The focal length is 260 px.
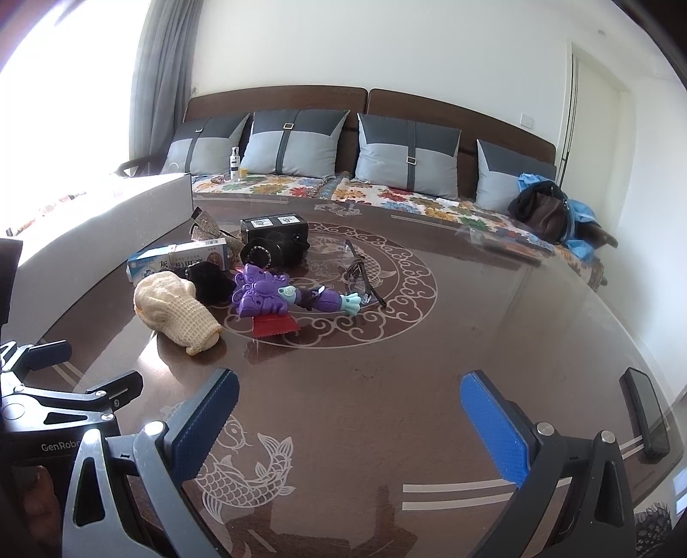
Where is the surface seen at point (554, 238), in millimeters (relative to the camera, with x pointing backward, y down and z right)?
(-982, -277, 1014)

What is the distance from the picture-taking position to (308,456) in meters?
0.15

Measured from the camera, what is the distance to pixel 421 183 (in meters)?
1.24

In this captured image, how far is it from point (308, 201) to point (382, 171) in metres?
0.76

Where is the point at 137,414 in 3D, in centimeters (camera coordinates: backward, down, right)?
(-14.6, 9.7, -17.1)

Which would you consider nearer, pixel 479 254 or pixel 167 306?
pixel 167 306

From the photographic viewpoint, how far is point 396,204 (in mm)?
979

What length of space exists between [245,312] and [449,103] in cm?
165.3

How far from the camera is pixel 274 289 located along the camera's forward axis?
241 mm

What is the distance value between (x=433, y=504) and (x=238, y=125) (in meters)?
1.81

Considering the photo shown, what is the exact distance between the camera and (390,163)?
121.9cm

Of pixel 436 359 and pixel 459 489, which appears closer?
pixel 459 489

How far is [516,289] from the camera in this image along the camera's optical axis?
390 millimetres

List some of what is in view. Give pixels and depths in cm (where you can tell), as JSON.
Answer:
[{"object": "red comb", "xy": [275, 324], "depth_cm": 23.8}, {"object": "dark round table", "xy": [493, 326], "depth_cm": 29.8}, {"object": "purple toy", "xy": [275, 295], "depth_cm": 23.9}, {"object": "cream knitted mitt", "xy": [173, 310], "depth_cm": 20.7}, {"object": "black box", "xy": [275, 234]}, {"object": "white-and-blue box", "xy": [178, 257], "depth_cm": 28.6}]

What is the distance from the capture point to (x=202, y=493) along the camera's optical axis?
0.12 m

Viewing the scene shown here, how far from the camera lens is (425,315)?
0.988ft

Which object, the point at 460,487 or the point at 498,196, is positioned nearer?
the point at 460,487

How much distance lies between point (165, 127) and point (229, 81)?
56.9cm
